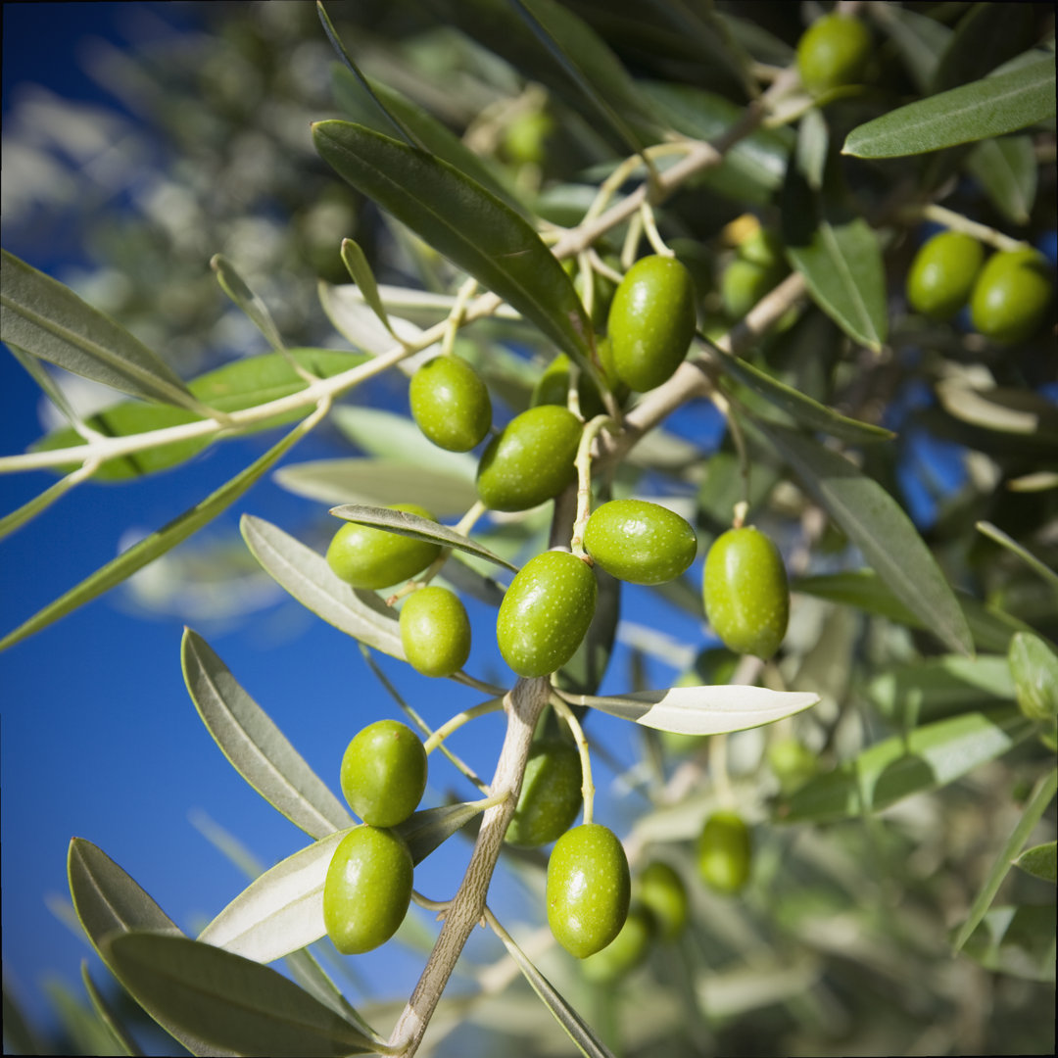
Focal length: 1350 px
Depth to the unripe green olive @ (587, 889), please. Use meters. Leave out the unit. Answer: 0.199
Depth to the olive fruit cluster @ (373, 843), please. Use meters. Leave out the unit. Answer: 0.196
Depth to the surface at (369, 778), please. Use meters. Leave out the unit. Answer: 0.196
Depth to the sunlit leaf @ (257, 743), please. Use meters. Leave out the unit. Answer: 0.229
